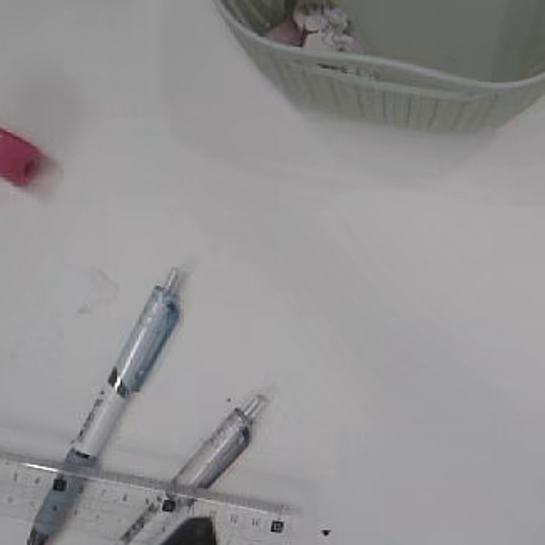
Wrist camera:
Question: Which edge of the photo, left or right, is the basket located at 457,62 farther from?
Answer: Left.

Question: Does the basket located at 457,62 come after or before the image centre in a left-to-right scan?
Answer: After.

